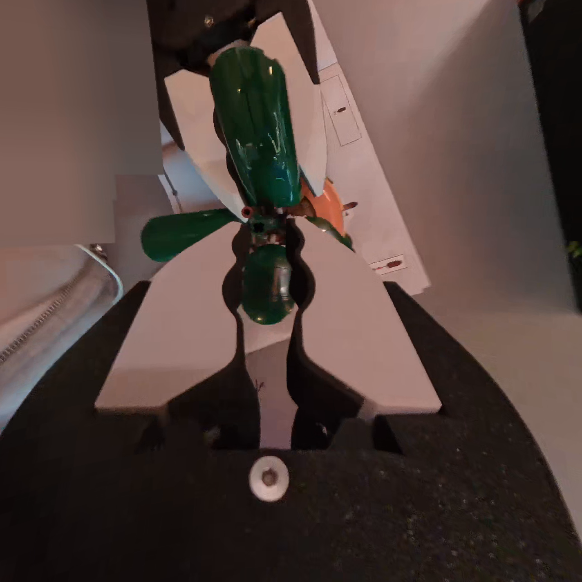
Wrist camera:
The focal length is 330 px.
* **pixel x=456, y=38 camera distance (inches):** 9.3
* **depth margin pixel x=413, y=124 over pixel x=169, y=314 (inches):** 6.7
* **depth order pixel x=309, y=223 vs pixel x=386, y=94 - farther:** pixel x=386, y=94
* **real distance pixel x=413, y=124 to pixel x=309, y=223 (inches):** 7.6
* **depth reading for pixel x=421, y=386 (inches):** 2.8
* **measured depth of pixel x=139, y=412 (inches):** 2.5
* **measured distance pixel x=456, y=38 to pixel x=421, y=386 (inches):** 11.3
